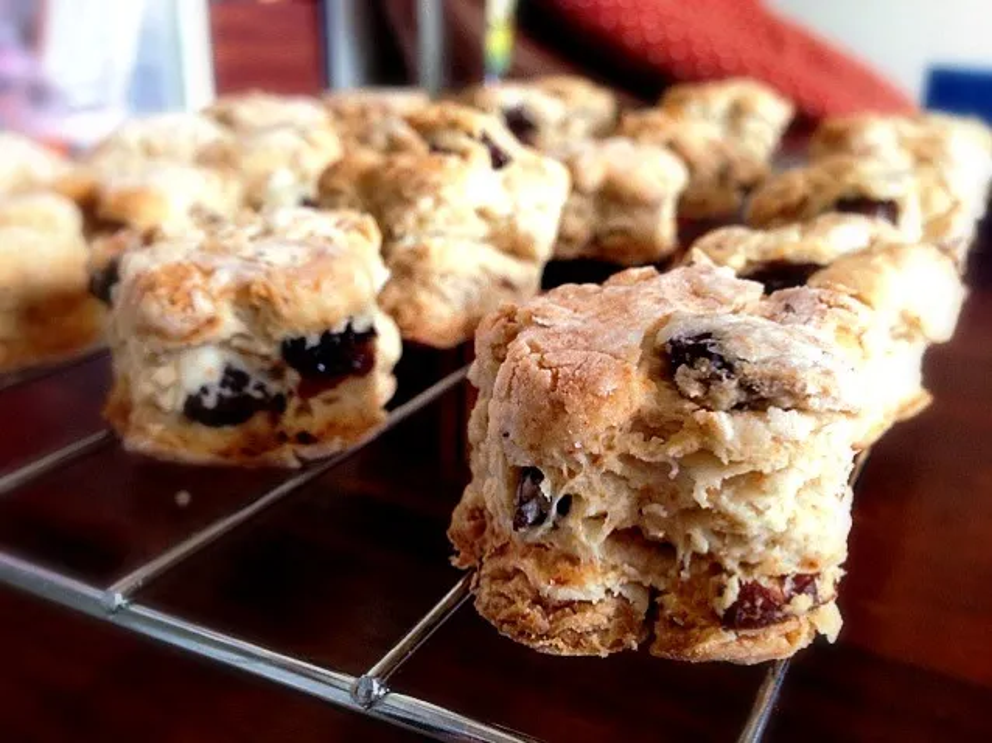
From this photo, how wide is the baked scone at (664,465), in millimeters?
~60 mm
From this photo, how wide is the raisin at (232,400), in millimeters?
~10 mm
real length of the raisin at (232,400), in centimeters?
~1.7 cm
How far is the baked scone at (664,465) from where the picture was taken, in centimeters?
~24.0 cm
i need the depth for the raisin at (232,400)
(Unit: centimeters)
~28.9 cm
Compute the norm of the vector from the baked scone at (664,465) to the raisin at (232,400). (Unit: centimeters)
~8.4 cm
